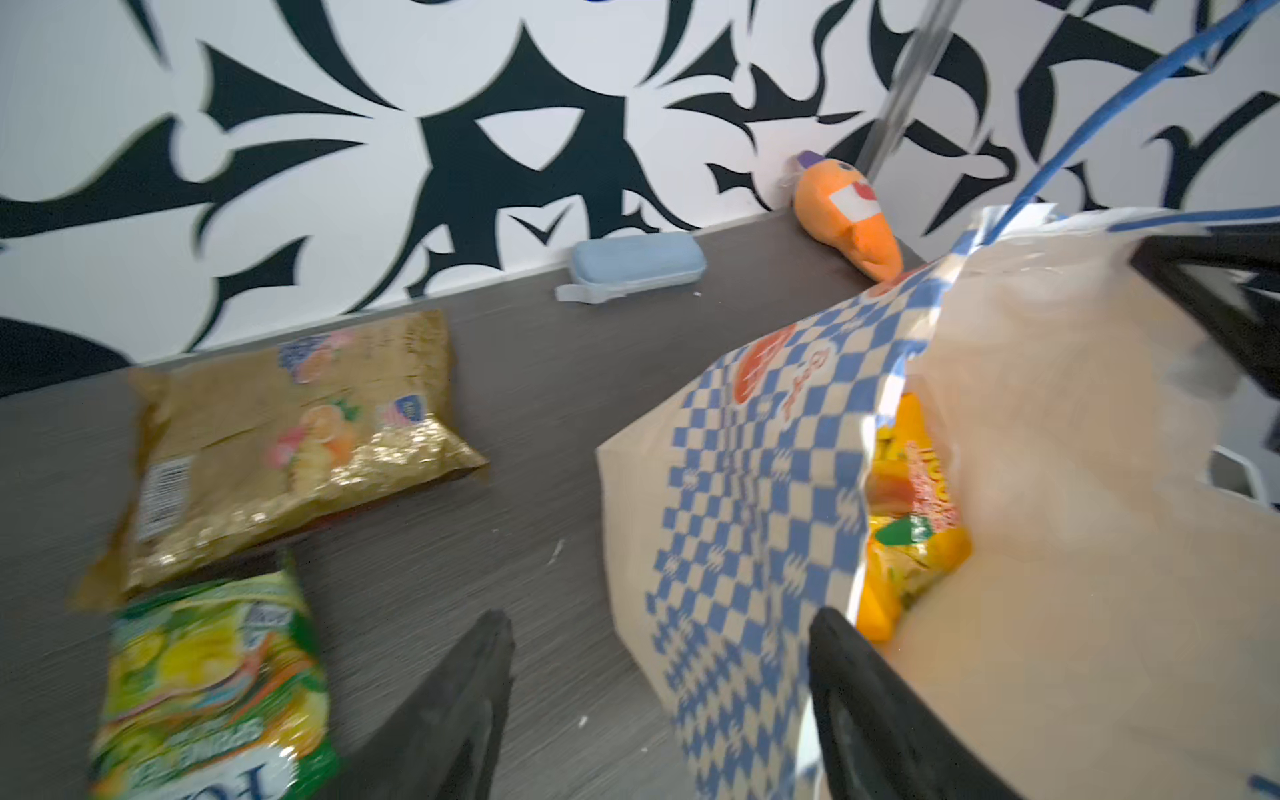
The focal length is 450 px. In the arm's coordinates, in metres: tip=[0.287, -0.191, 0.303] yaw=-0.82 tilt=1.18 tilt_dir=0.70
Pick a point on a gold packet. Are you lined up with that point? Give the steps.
Gold packet: at (300, 429)
Where the gripper would land if it went straight down: (604, 746)
Gap right in the picture: about -0.256 m
Gap up in the picture: about 0.184 m
Picture right, in the arm's axes = (cos(yaw), sin(yaw)) = (cos(-0.82), sin(-0.82)) = (0.682, -0.731)
Picture up, in the arm's axes = (-sin(yaw), cos(yaw)) = (0.731, 0.682)
Move = gap right * picture right + gap up * picture up = -0.256 * (0.682, -0.731) + 0.184 * (0.731, 0.682) = (-0.040, 0.313) m
Goal = tip + move = (0.287, -0.191) + (-0.040, 0.313) = (0.247, 0.122) m
Length of the move = sqrt((-0.040)^2 + 0.313^2) = 0.316 m
Lined up (within 0.02 m)? 0.316 >= 0.02, so no
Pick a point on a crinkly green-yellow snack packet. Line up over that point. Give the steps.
Crinkly green-yellow snack packet: at (215, 707)
Where the gripper would land if it went straight down: (604, 746)
Gap right in the picture: about -0.240 m
Gap up in the picture: about 0.016 m
Picture right, in the arm's axes = (cos(yaw), sin(yaw)) = (cos(-0.82), sin(-0.82)) = (0.682, -0.731)
Picture up, in the arm's axes = (-sin(yaw), cos(yaw)) = (0.731, 0.682)
Move = gap right * picture right + gap up * picture up = -0.240 * (0.682, -0.731) + 0.016 * (0.731, 0.682) = (-0.152, 0.186) m
Goal = tip + move = (0.287, -0.191) + (-0.152, 0.186) = (0.135, -0.005) m
Length of the move = sqrt((-0.152)^2 + 0.186^2) = 0.240 m
Lined up before moving (within 0.02 m)? 0.240 >= 0.02, so no
